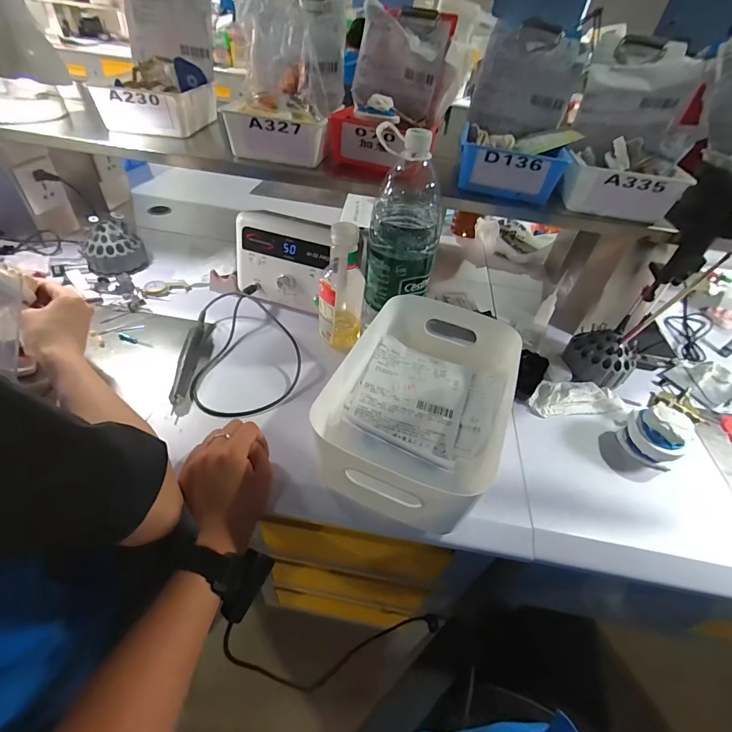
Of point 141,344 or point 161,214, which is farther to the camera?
point 161,214

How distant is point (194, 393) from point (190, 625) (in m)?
0.289

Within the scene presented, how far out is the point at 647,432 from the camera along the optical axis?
1.666ft

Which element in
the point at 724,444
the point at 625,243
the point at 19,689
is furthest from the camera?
the point at 625,243

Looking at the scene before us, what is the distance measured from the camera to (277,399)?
1.805ft

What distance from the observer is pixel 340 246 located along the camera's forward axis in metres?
0.540

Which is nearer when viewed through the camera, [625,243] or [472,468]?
[472,468]

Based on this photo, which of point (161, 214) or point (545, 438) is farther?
point (161, 214)

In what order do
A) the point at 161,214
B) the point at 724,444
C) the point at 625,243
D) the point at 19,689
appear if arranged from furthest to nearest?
1. the point at 161,214
2. the point at 625,243
3. the point at 724,444
4. the point at 19,689

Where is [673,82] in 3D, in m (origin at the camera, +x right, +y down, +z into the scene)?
(0.439, -0.405, 0.535)

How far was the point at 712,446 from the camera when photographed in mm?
554

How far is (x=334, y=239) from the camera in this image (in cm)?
53.0

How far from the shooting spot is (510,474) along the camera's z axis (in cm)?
50.3

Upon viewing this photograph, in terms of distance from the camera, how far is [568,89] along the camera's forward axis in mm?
578

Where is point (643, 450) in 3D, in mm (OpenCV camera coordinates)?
(377, 115, 509)

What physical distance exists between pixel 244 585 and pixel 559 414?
48.7cm

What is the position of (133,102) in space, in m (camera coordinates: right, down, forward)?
(-0.362, -0.410, 0.583)

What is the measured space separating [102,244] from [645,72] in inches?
36.69

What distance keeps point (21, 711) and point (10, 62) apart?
745mm

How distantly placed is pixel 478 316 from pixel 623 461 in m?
0.279

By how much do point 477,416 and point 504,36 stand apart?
0.581m

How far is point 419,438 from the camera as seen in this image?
49.4cm

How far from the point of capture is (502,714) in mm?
447
